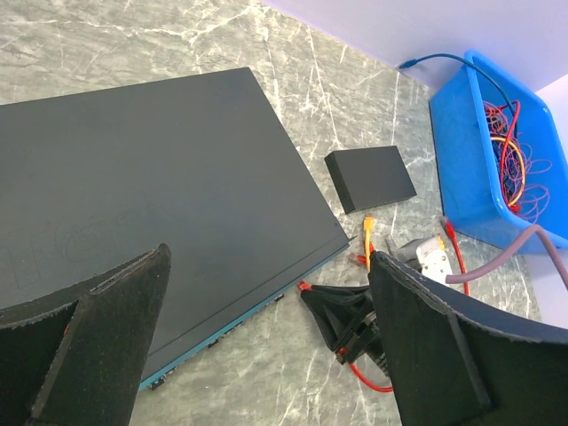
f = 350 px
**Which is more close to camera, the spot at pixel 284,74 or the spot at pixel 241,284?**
the spot at pixel 241,284

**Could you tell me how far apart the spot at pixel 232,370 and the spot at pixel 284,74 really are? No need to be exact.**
about 18 in

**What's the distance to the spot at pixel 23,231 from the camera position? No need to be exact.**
about 12 in

